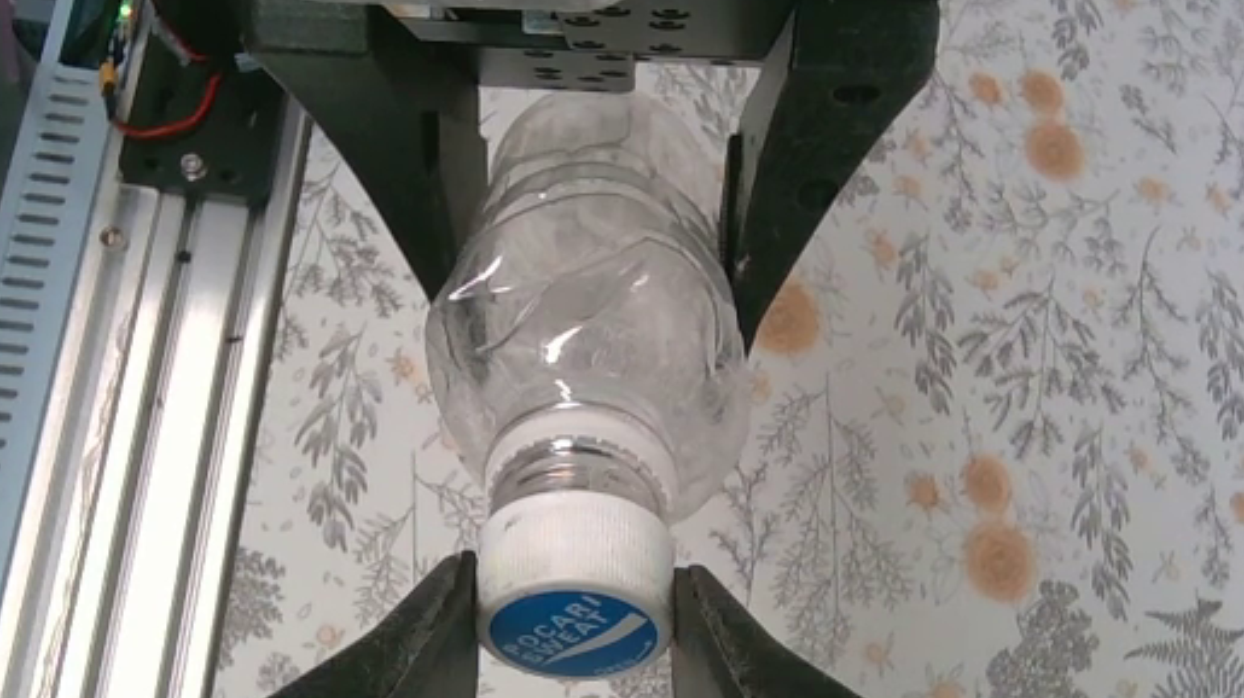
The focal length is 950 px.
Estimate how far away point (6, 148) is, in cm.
45.5
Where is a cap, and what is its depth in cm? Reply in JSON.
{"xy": [573, 578], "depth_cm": 13.2}
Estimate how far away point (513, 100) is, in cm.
51.0
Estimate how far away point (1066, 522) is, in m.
0.509
